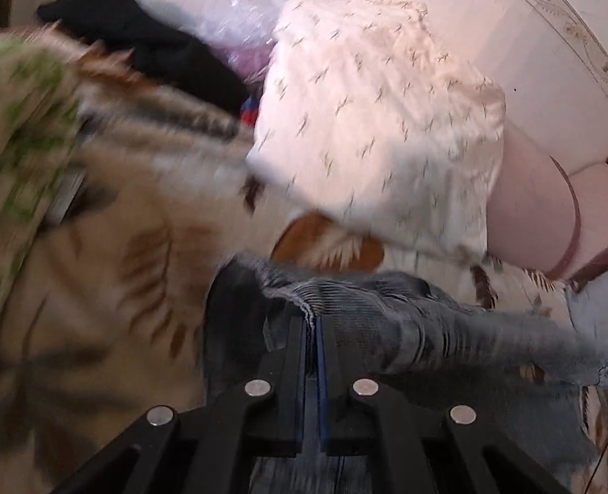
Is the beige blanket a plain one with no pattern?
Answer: No, it has a pattern of leaves on it.
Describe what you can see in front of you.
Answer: My gripper is at a crumpled dark grey-blue garment that looks like jeans, lying on a beige blanket with a brown leaf pattern, with a white patterned pillow or folded cloth and something pink behind it.
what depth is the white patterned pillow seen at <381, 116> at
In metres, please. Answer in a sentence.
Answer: Its depth is about 0.341 meters.
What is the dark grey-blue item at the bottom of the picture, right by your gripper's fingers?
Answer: A pair of jeans, it seems
